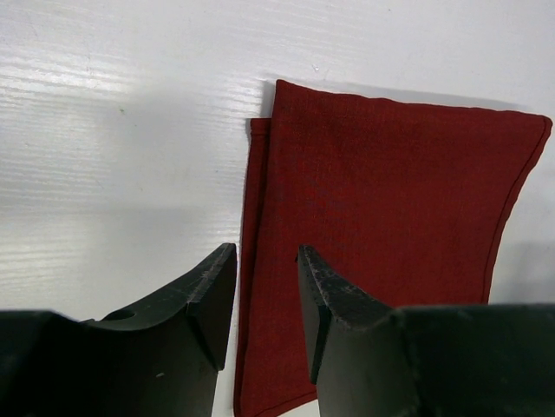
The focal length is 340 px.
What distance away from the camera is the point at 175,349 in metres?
0.070

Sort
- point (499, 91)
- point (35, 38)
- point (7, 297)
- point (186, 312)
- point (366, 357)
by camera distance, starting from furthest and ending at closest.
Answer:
point (499, 91) → point (7, 297) → point (35, 38) → point (186, 312) → point (366, 357)

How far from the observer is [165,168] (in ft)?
0.663

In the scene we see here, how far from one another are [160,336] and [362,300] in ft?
0.157

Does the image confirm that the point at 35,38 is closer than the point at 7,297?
Yes

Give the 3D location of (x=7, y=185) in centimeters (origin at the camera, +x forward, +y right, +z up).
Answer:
(17.5, -14.2, 1.5)

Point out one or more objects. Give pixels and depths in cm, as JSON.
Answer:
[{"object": "napkin", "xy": [390, 199], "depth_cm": 26.6}]

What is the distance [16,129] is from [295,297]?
0.199 metres

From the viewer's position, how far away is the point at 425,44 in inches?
9.66

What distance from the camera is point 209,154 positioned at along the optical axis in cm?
21.0

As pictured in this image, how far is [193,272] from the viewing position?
10.7cm

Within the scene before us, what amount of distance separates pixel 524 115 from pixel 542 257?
168mm

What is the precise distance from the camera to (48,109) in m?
0.173

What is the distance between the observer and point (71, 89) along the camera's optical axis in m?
0.175

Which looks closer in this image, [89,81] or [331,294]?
[331,294]

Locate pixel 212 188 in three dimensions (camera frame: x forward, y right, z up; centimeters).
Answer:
(21.6, -4.3, 1.5)

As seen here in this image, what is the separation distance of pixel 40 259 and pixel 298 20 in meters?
0.207

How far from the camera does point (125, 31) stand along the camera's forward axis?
17.7cm
